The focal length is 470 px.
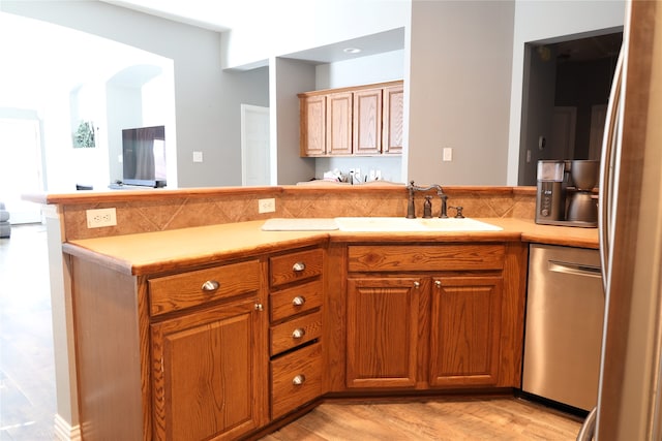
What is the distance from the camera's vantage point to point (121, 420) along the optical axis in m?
1.59

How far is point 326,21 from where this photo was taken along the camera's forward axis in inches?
185

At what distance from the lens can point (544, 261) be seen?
207 centimetres

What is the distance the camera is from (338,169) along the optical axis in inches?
226

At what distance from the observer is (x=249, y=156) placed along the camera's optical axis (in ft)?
21.0

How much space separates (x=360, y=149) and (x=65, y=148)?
686 centimetres

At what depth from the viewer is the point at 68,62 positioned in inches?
288

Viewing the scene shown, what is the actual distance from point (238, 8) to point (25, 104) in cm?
636

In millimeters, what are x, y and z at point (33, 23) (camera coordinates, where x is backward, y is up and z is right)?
(-4547, 1922, -2893)

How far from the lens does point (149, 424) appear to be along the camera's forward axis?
1.49 m

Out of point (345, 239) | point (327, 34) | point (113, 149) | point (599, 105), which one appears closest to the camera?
point (345, 239)

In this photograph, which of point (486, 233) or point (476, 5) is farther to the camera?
point (476, 5)

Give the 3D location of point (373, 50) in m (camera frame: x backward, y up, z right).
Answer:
(-4.98, 1.82, 0.46)

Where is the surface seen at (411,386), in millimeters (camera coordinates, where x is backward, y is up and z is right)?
(-2186, -779, 375)

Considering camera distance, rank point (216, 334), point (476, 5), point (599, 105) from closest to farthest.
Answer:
point (216, 334)
point (476, 5)
point (599, 105)

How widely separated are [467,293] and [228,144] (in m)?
4.57

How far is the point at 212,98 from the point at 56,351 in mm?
4444

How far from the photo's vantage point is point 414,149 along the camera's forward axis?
405cm

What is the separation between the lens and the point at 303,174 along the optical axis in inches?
227

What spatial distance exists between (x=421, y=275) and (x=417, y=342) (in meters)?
0.32

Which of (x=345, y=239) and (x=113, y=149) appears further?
(x=113, y=149)

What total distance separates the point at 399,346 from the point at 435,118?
244 cm
